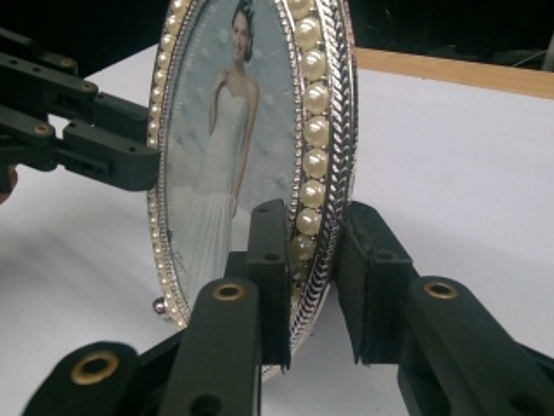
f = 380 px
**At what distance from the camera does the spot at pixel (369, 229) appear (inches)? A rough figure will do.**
Estimated at 3in.

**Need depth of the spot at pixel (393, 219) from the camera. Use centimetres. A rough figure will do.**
Its depth is about 24cm.

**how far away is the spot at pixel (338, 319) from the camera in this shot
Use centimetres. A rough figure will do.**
It's roughly 19cm from the lens.

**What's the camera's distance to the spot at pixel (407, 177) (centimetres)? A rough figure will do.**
Estimated at 27cm.

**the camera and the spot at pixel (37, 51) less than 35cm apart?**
Yes.

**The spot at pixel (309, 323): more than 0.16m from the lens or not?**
No.

